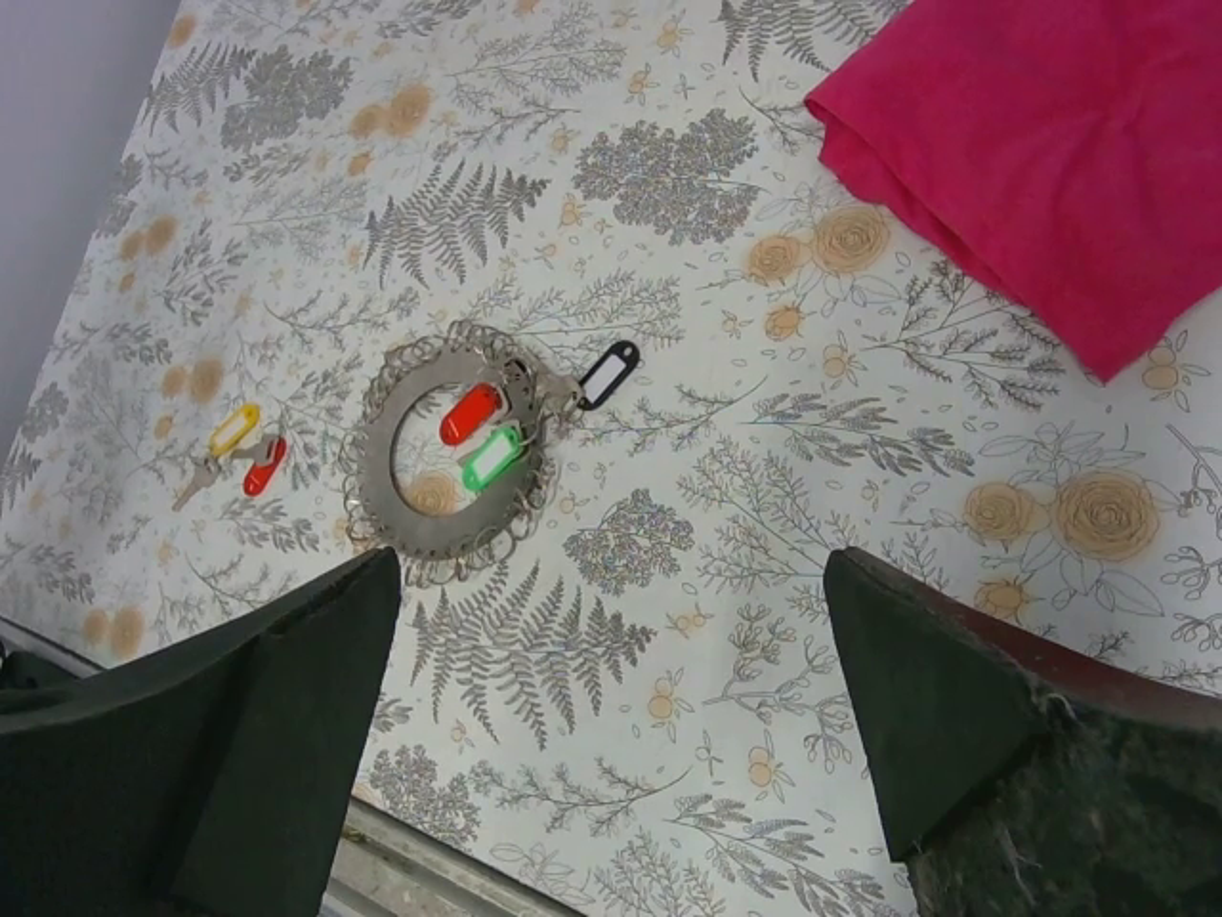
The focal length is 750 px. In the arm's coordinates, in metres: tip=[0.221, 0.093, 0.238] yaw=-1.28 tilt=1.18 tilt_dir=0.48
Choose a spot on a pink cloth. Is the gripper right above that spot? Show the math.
Pink cloth: at (1041, 134)
Where the gripper would land: (828, 623)
Error right in the image ≈ 0.118 m
Error up in the image ≈ 0.217 m
Image right, in the arm's axes = (cos(yaw), sin(yaw)) = (cos(-1.28), sin(-1.28)) = (0.287, -0.958)
Image up, in the arm's axes = (-sin(yaw), cos(yaw)) = (0.958, 0.287)
Move = error right × image right + error up × image up = 0.118 × (0.287, -0.958) + 0.217 × (0.958, 0.287) = (0.242, -0.051) m
Goal = tip + move = (0.221, 0.093) + (0.242, -0.051) = (0.463, 0.042) m
Distance to move = √(0.242² + (-0.051)²) = 0.247 m
Lined up (within 0.02 m)? 0.247 ≥ 0.02, so no
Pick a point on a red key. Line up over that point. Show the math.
Red key: at (482, 402)
Where the gripper would land: (828, 623)
Error right in the image ≈ -0.198 m
Error up in the image ≈ 0.138 m
Image right, in the arm's axes = (cos(yaw), sin(yaw)) = (cos(-1.28), sin(-1.28)) = (0.287, -0.958)
Image up, in the arm's axes = (-sin(yaw), cos(yaw)) = (0.958, 0.287)
Move = error right × image right + error up × image up = -0.198 × (0.287, -0.958) + 0.138 × (0.958, 0.287) = (0.075, 0.229) m
Goal = tip + move = (0.221, 0.093) + (0.075, 0.229) = (0.296, 0.322) m
Distance to move = √(0.075² + 0.229²) = 0.241 m
Lined up before the move (within 0.02 m)? 0.241 ≥ 0.02, so no
